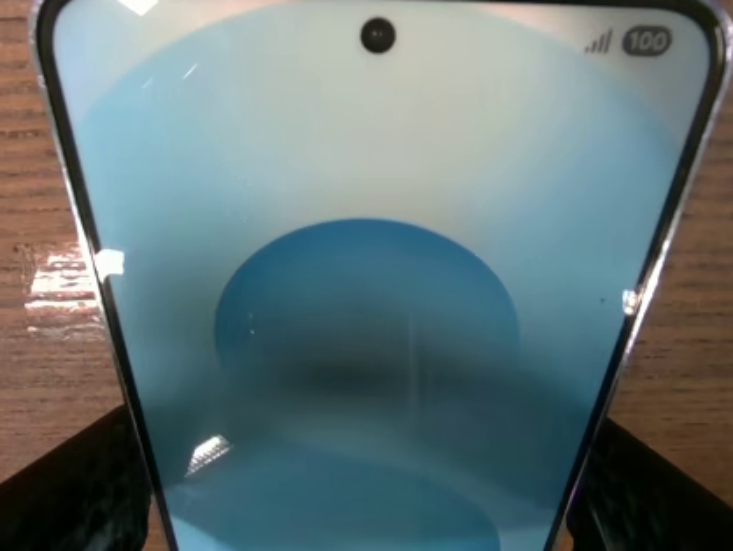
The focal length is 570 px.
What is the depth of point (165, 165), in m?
0.062
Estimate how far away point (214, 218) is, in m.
0.065
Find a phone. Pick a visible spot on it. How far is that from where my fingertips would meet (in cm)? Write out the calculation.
Where the fingertips would meet: pixel (358, 438), depth ≈ 9.5 cm
Phone: pixel (381, 155), depth ≈ 6.0 cm
Ahead = object depth − fingertip depth = 6.0 − 9.5 = -3.5 cm
Right of the fingertips ≈ 0.3 cm
Down from the fingertips ≈ -4.2 cm
Total distance = √(ahead² + right² + down²) = √((-3.5)² + 0.3² + (-4.2)²) = 5.5 cm
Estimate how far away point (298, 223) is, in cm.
6.5
